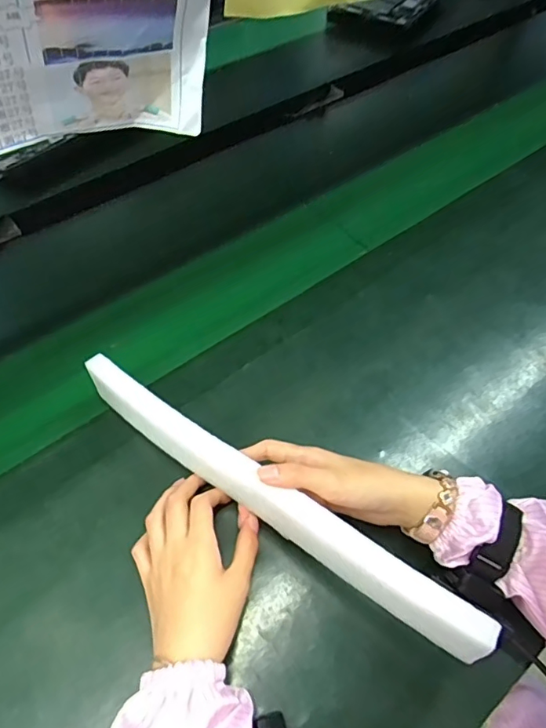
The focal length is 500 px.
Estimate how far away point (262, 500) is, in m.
0.379
